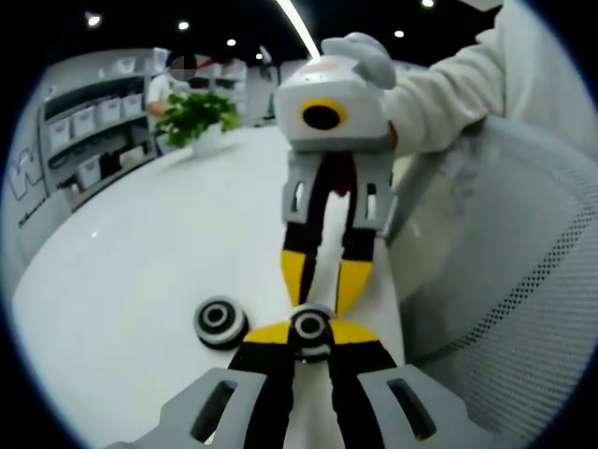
Input: Quick one: the point at 188,180 or the point at 249,162, which is farther out from the camera? Reply in plain English.
Output: The point at 249,162 is deeper.
Input: Which of the point at 177,208 and the point at 169,350 is the camera farther from? Reply in plain English.
Output: Probably the point at 177,208.
Input: Which one is less deep in the scene, the point at 262,95 or the point at 311,337? Reply in plain English.
Output: The point at 311,337 sits closer.
Input: Work out how far the point at 235,86 is from the camera's viewpoint. Reply in plain English.
Output: About 3.108m from the camera.
Input: How far is the point at 188,180 to the point at 169,350? Reply in plain English.
Output: About 0.474m.
Input: distance from the point at 177,208 to the point at 262,95? Reply in plain English.
Output: It comes to 4.833m.
